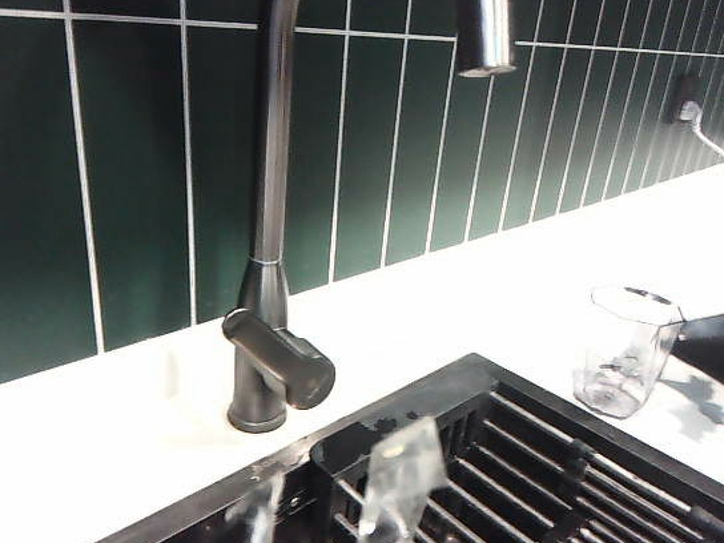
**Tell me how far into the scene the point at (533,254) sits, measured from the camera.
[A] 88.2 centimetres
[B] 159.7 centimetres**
A

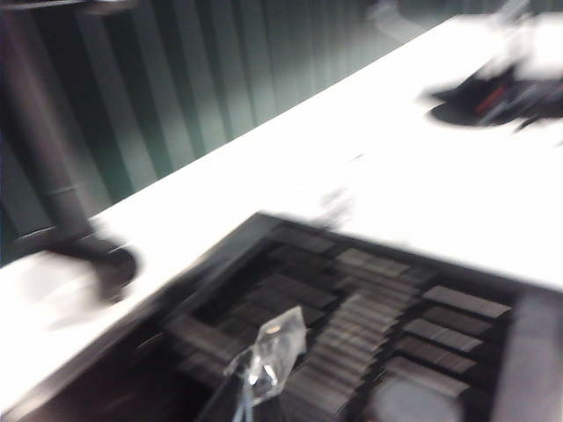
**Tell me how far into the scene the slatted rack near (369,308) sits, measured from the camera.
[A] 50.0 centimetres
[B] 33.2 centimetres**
A

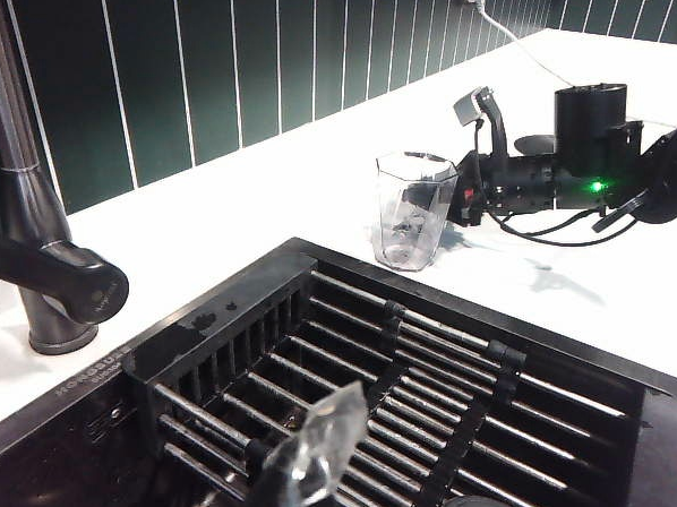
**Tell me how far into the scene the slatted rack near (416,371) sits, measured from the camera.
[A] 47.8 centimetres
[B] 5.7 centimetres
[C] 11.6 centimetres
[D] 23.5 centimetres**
A

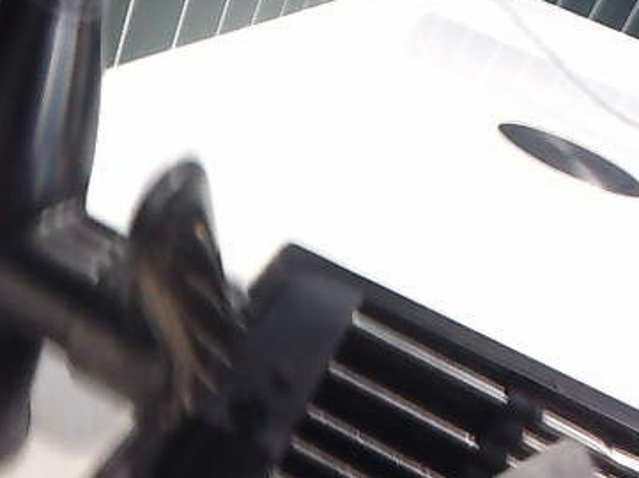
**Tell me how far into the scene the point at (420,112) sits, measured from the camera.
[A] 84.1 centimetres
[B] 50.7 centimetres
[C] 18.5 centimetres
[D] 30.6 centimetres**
A

